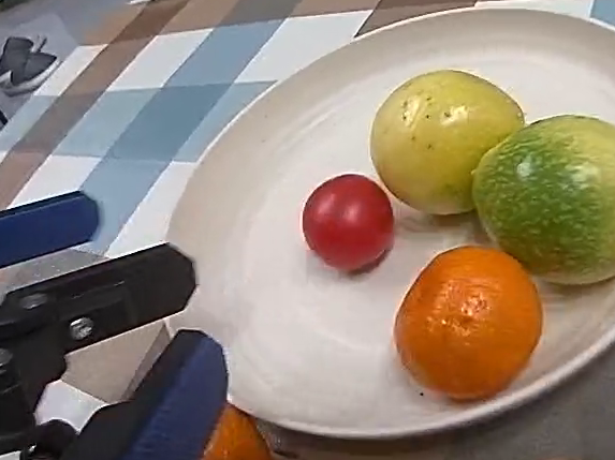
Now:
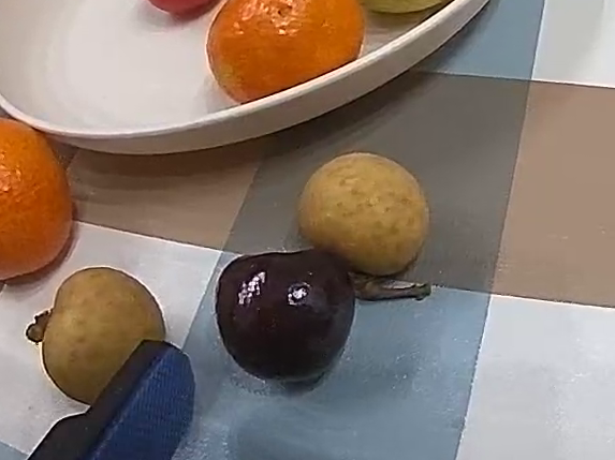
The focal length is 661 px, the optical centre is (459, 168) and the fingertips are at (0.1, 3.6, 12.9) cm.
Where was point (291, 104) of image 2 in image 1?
[482, 412]
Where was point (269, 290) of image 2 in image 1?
out of view
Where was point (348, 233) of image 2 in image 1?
out of view
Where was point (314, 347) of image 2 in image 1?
out of view
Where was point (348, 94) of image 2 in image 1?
[534, 392]
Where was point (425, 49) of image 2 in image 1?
[605, 335]
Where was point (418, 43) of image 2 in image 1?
[598, 332]
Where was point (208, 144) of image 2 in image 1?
[404, 436]
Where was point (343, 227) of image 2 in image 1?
out of view
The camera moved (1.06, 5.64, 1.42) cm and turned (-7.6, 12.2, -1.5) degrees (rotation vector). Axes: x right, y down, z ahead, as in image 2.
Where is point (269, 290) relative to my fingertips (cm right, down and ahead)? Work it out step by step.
In image 1: out of view, so can't triangulate
Estimated depth ≈ 12.3 cm
Right of the camera ≈ -3.7 cm
Down from the camera ≈ 2.4 cm
From the fingertips = (right, down, depth) - fingertips = (-3.7, 2.4, 12.3) - (0.1, 3.6, 12.9) = (-3.8, -1.2, -0.6) cm
If I closed now, would that point be between the fingertips? maybe
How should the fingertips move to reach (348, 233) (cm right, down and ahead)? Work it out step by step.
In image 1: out of view, so can't triangulate
Estimated depth ≈ 13.5 cm
Right of the camera = (x - centre x) · depth / focal length = (348 - 459) · 13.5 / 661 = -2.3 cm
Down from the camera = (y - centre y) · depth / focal length = (233 - 168) · 13.5 / 661 = 1.3 cm
From the fingertips = (right, down, depth) - fingertips = (-2.3, 1.3, 13.5) - (0.1, 3.6, 12.9) = (-2.4, -2.3, 0.6) cm
If I closed now, would that point be between the fingertips? no
